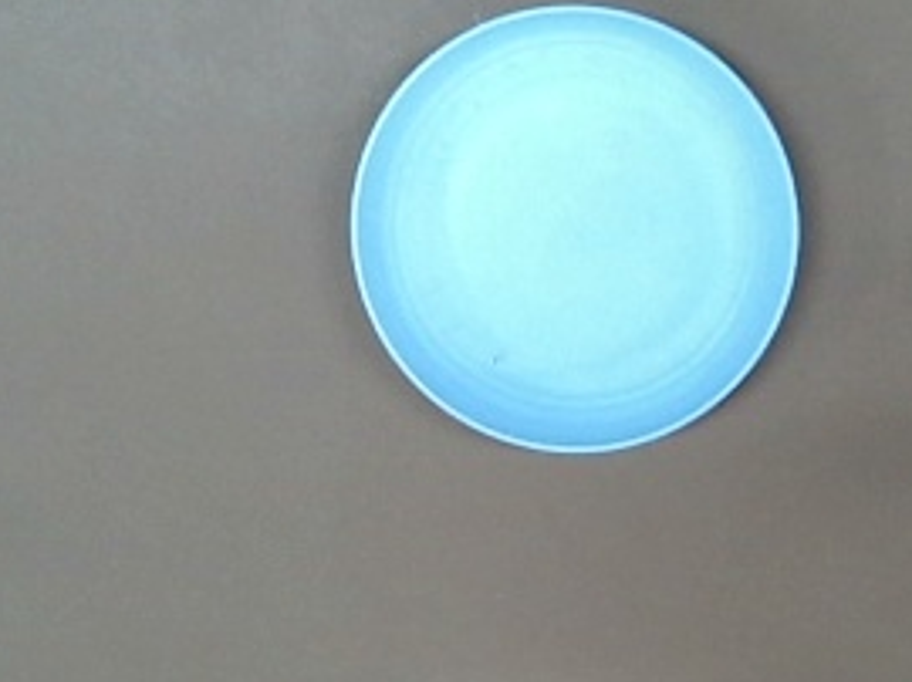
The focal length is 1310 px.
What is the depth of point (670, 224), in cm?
59.4
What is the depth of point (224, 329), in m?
0.621
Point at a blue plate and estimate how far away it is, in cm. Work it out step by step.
Pixel: (572, 211)
Edges: (352, 229), (798, 229)
Apparent span = 798 − 352 = 446 px
Actual span ≈ 19.9 cm
Distance from the camera = focal length × actual span / apparent span = 1310 × 19.9 / 446 = 58.5 cm
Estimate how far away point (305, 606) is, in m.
0.645
